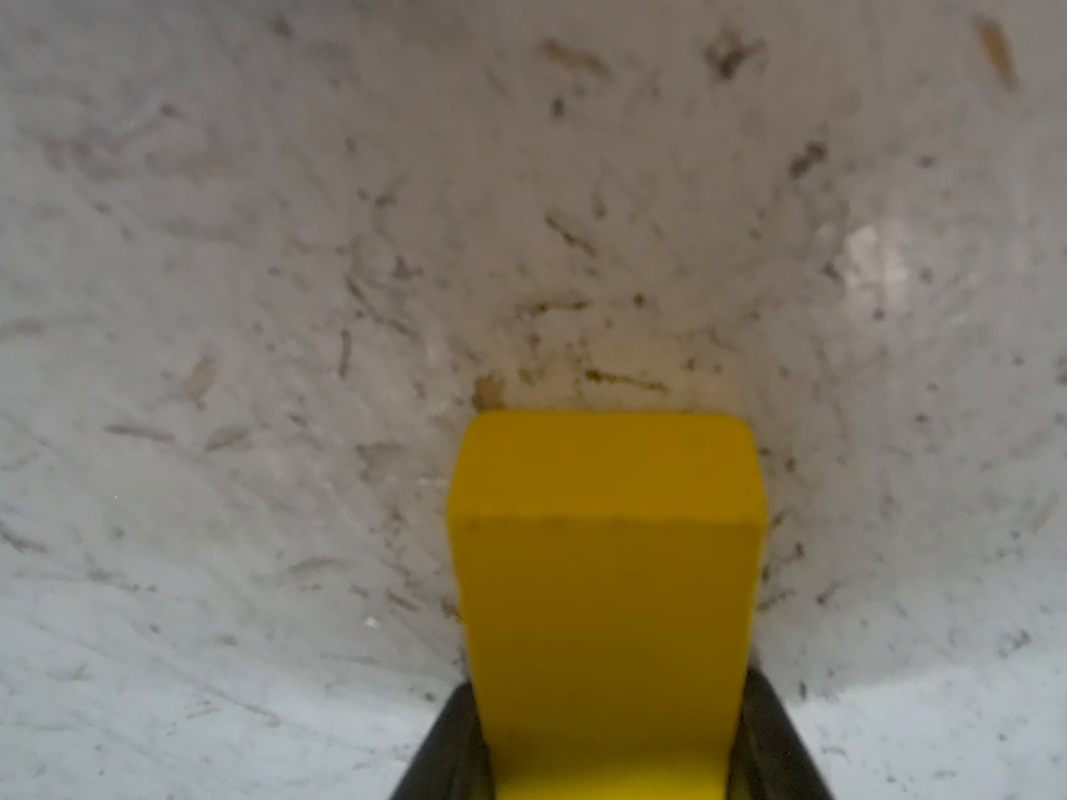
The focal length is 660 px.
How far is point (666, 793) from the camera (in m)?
0.084
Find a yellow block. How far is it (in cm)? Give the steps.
Location: (607, 748)
Endpoints: (473, 678), (743, 678)
Apparent span = 743 - 473 = 270 px
Physical span ≈ 3.0 cm
Depth = focal length · physical span / apparent span = 660 · 3.0 / 270 = 7.3 cm
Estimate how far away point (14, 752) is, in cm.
10.3
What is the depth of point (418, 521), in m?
0.080
